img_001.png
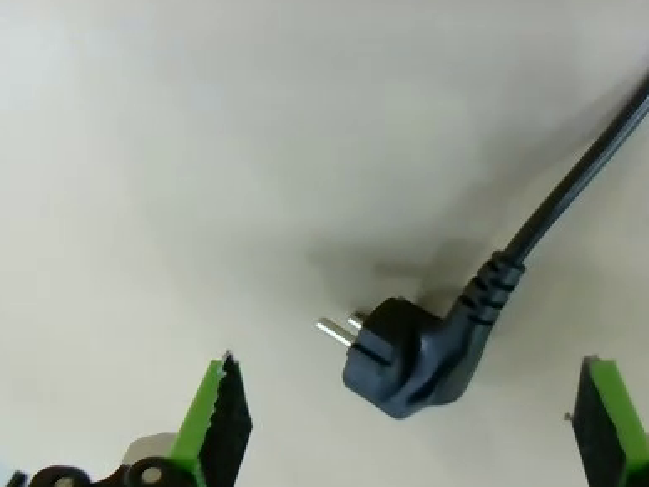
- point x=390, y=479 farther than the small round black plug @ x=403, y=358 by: 6.5 centimetres
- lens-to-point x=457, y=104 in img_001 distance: 18.0 centimetres
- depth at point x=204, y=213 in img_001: 23.3 centimetres
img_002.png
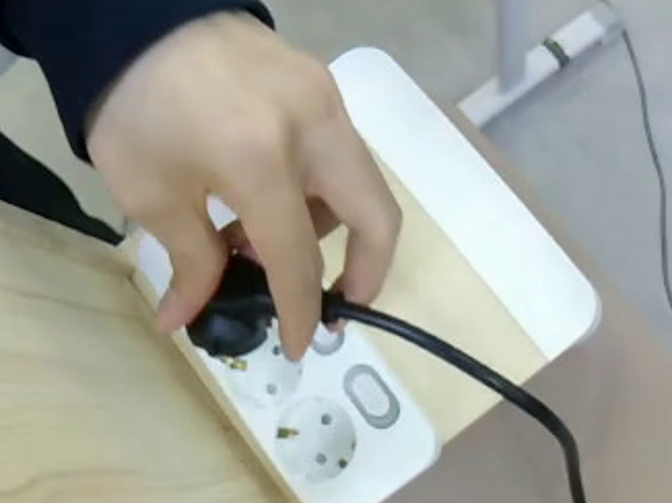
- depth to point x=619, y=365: 39.6 centimetres
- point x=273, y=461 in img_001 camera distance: 27.2 centimetres
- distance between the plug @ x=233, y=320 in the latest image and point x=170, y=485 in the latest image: 6.9 centimetres
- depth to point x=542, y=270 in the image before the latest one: 18.9 centimetres
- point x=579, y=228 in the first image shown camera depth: 17.9 centimetres
